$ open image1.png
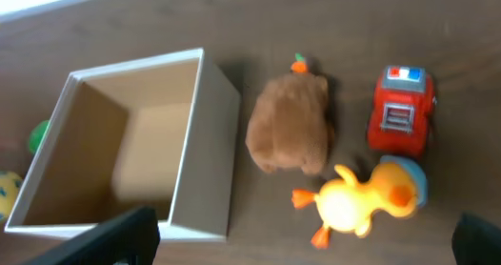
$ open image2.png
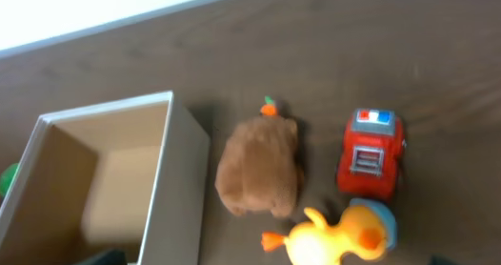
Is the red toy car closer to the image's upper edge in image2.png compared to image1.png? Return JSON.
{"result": "no"}

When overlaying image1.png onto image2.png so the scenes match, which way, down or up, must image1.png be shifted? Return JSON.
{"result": "down"}

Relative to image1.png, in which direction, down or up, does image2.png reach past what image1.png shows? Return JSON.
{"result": "up"}

